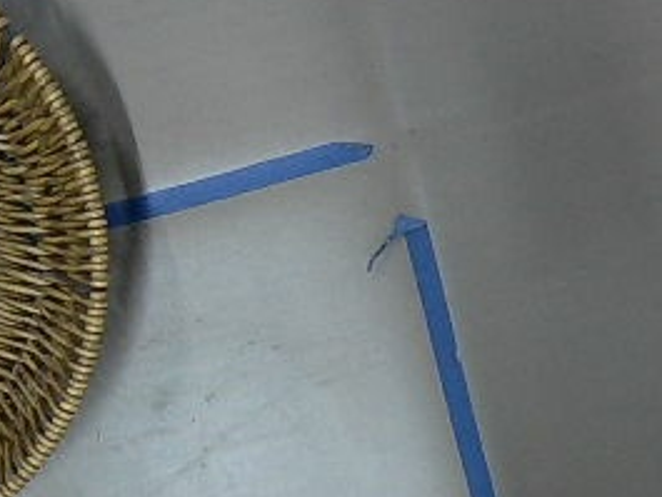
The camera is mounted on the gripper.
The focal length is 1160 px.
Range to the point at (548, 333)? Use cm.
46.7
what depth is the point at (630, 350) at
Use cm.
46.5
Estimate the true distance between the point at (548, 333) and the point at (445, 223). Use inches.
2.4
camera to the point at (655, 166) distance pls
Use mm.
461
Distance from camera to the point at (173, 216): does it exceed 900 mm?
No.
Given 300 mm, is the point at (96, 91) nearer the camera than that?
No.
